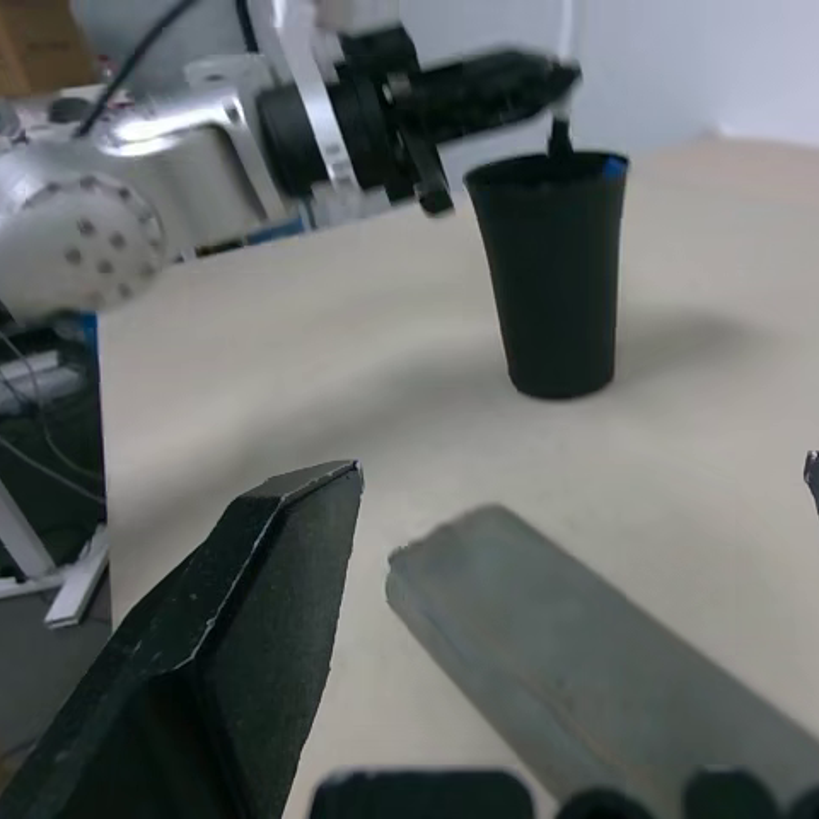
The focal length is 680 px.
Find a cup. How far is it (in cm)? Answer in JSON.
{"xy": [555, 275], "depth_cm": 29.9}
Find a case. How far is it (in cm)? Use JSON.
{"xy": [603, 674], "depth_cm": 17.7}
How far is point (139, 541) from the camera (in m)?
0.289
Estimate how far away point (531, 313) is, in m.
0.313
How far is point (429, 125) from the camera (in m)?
0.270
